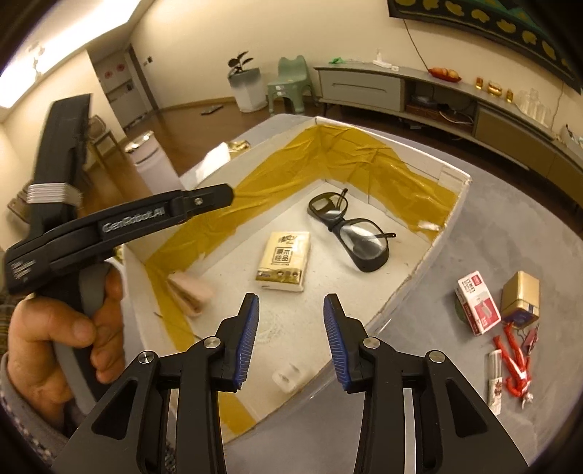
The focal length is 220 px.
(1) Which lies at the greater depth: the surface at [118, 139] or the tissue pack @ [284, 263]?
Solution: the surface at [118, 139]
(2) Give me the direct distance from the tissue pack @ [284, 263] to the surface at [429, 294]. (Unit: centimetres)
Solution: 17.8 centimetres
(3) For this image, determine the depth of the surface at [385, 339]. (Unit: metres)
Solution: 0.205 metres
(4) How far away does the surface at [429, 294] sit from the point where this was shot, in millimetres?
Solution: 222 millimetres
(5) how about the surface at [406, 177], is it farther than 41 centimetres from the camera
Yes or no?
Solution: no
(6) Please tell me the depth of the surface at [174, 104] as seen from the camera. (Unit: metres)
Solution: 3.295 metres
